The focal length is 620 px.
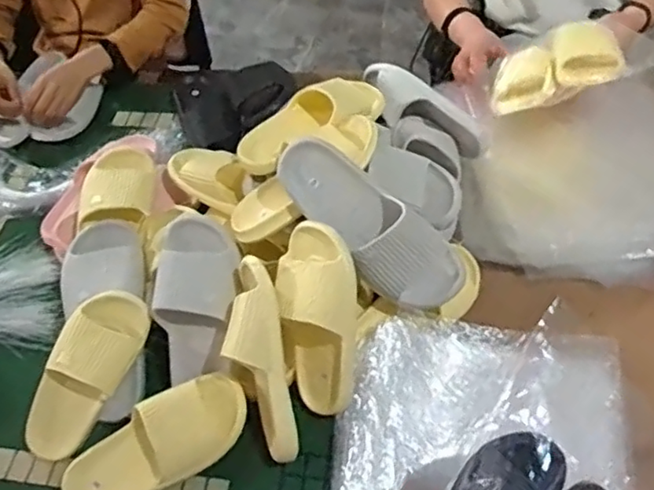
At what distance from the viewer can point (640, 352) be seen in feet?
2.882

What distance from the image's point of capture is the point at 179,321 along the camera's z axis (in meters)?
0.813

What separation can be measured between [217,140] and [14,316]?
0.412 metres

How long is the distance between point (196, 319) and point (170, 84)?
632 millimetres

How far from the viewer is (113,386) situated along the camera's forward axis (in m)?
0.801

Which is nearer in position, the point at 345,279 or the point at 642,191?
the point at 345,279

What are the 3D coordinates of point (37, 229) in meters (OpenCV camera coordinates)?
(-0.474, -0.025, 1.021)

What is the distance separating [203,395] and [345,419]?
7.15 inches

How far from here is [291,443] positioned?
2.531 ft

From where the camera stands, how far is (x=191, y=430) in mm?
783

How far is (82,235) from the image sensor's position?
88.2 centimetres

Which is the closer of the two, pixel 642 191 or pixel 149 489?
pixel 149 489

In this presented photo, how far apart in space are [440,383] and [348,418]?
126mm

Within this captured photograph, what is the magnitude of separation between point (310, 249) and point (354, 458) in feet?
0.858

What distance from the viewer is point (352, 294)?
2.501 feet

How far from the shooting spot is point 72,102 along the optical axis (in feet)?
3.728

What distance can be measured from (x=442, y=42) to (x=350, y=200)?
697 millimetres

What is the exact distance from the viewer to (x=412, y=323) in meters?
0.821

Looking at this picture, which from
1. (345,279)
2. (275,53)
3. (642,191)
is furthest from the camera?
(275,53)

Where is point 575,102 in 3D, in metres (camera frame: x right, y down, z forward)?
(0.437, -0.251, 1.100)

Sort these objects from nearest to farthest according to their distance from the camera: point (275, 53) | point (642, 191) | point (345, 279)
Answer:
point (345, 279)
point (642, 191)
point (275, 53)

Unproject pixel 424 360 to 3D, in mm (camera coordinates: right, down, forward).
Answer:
(126, 150, 807)
